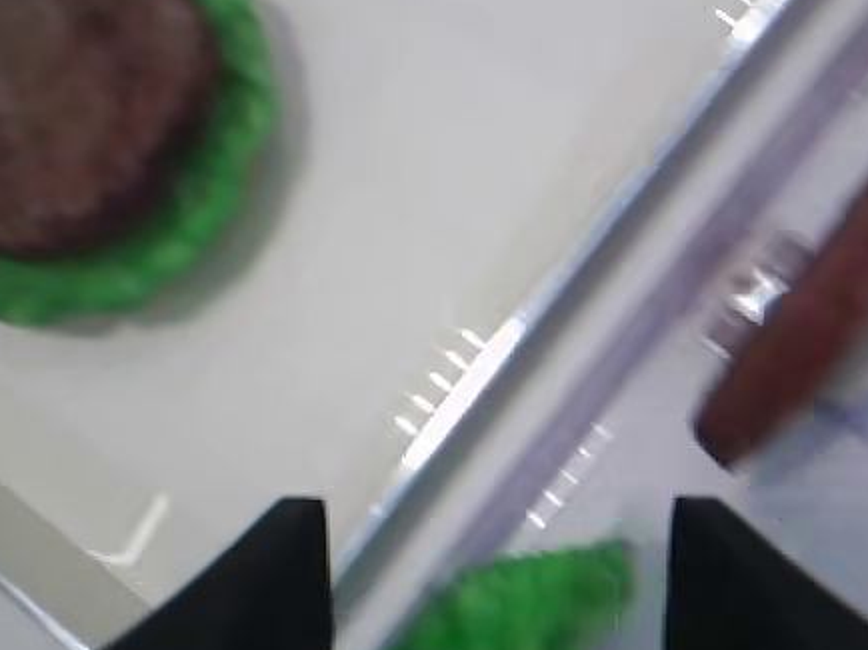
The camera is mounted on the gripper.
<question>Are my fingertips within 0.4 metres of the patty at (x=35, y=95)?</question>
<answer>Yep.</answer>
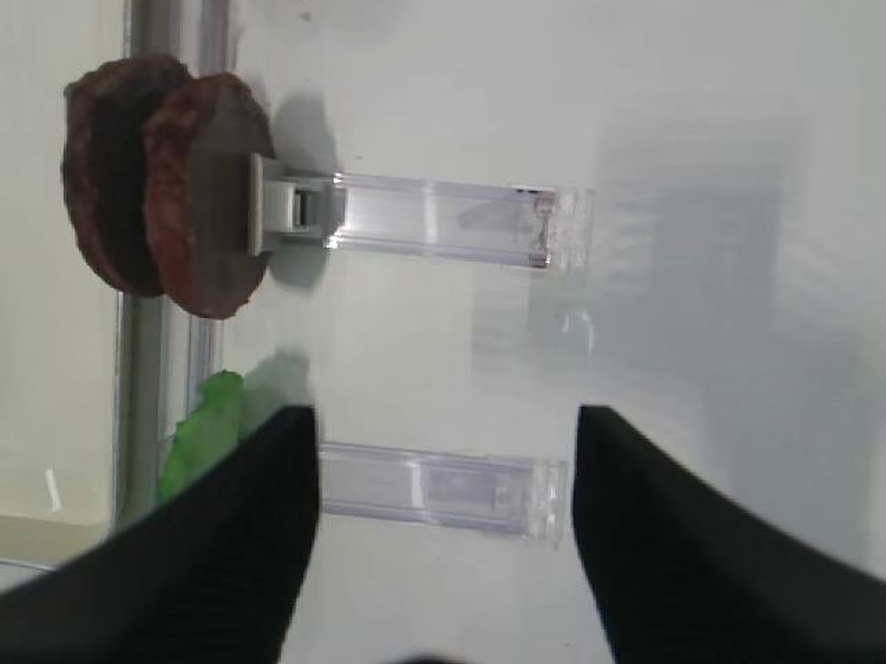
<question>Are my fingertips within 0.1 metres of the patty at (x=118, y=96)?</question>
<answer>Nope.</answer>
